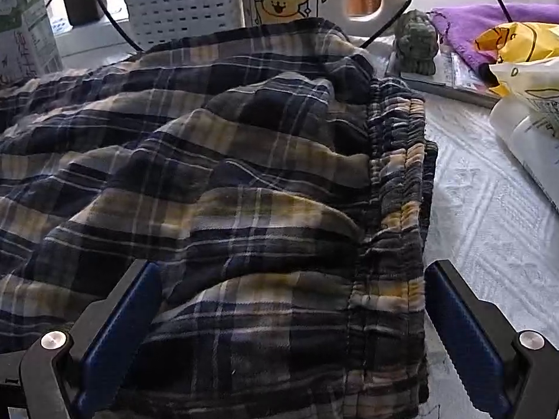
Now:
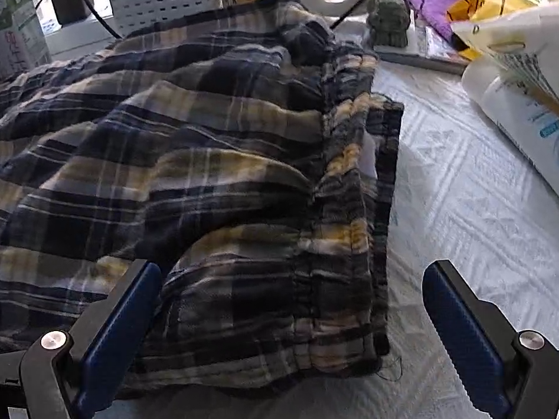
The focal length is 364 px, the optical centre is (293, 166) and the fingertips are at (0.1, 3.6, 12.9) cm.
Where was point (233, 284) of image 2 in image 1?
[289, 336]
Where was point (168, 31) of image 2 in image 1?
[198, 48]
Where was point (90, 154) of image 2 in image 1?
[125, 187]
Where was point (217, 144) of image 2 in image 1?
[262, 183]
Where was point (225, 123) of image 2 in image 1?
[268, 159]
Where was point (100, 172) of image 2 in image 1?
[136, 207]
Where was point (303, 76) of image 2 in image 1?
[350, 115]
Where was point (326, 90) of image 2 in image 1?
[374, 132]
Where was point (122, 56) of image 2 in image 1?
[149, 72]
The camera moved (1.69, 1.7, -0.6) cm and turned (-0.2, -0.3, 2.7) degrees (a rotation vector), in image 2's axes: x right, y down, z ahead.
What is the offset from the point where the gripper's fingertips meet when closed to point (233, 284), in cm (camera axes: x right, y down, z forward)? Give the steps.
In image 1: (289, 336)
Lens distortion: too large to triangulate
Depth ~ 10.3 cm
Right of the camera ~ -1.8 cm
Down from the camera ~ 3.5 cm
Offset = (right, down, depth) - fingertips = (-1.8, 3.5, 10.3) - (0.1, 3.6, 12.9) = (-1.9, -0.1, -2.6) cm
Between the fingers? yes
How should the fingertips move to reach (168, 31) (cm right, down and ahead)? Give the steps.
In image 1: (198, 48)
Lens distortion: too large to triangulate
Depth ~ 19.1 cm
Right of the camera ~ -7.2 cm
Down from the camera ~ -7.8 cm
Offset = (right, down, depth) - fingertips = (-7.2, -7.8, 19.1) - (0.1, 3.6, 12.9) = (-7.3, -11.4, 6.2) cm
Between the fingers? no
